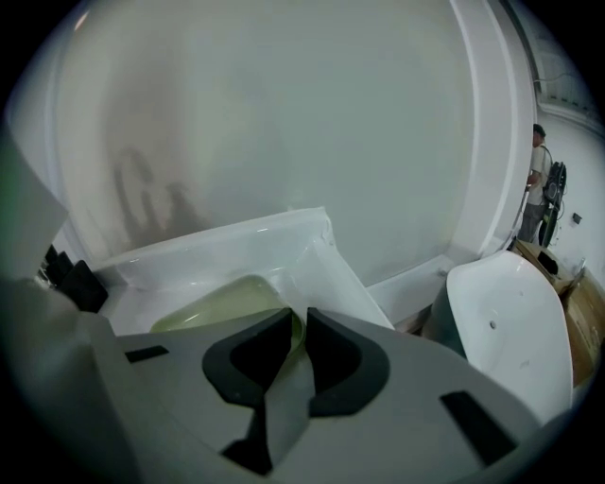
**Please tell me the depth of the point at (394, 127) as seen from the camera. I need it in millimeters.**
About 248 millimeters.

**Please tell me the depth of the point at (201, 153) as seen from the camera. I need it in millimeters.**
About 200 millimeters.

**Please tell me the depth of the point at (416, 228) as seen from the camera. I need it in millimeters.**
About 432 millimeters.

**Please tell me the depth of the point at (435, 228) as seen from the camera. I need it in millimeters.**
About 473 millimeters.

